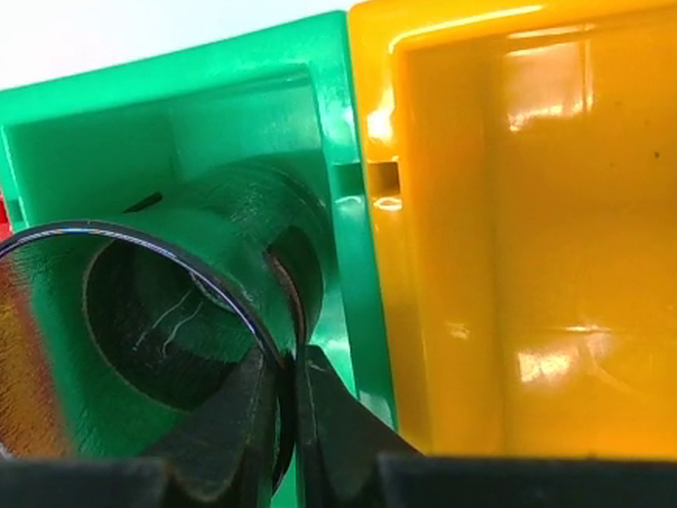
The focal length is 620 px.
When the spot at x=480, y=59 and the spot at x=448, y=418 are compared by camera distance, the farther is the spot at x=480, y=59.
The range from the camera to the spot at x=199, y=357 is 18.9 cm.
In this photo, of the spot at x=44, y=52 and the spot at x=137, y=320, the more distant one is the spot at x=44, y=52.
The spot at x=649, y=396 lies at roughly 19.4 cm from the camera.
